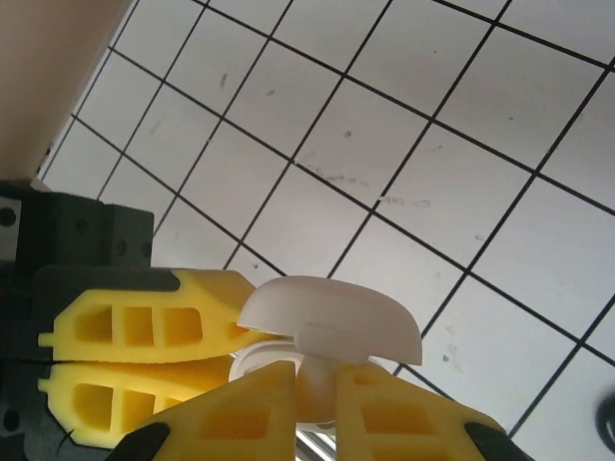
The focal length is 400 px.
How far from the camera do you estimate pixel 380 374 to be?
80 mm

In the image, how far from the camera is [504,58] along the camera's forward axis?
0.348 meters

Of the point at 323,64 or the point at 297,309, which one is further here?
the point at 323,64

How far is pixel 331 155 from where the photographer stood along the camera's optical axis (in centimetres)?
39.2

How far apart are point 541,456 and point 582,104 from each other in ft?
0.943

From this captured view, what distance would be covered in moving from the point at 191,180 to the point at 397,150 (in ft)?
0.749

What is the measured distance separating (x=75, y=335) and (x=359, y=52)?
1.224 feet

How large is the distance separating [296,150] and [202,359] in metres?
0.318

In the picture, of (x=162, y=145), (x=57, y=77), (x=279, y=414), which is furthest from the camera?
(x=57, y=77)

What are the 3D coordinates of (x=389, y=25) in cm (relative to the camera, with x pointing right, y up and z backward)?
(8.0, 20.0, -38.5)

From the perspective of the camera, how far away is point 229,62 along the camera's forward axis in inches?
17.43

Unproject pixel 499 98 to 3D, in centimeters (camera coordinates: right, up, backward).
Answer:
(16.9, 11.6, -34.6)

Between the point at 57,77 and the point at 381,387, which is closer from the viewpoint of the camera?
the point at 381,387

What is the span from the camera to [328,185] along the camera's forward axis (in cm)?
39.0

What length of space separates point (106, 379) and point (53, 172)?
1.689 feet

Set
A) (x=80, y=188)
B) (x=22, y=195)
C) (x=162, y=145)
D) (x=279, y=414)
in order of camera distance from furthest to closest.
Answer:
(x=80, y=188), (x=162, y=145), (x=22, y=195), (x=279, y=414)

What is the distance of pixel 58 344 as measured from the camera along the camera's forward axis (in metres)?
0.102

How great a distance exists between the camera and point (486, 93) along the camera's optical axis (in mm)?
350

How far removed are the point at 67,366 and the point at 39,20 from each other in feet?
1.840

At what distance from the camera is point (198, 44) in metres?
0.459

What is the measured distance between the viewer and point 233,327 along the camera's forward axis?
10.6 cm

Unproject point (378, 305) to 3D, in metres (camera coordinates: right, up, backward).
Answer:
(0.017, -0.018, -0.093)

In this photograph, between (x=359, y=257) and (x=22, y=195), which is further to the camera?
(x=359, y=257)
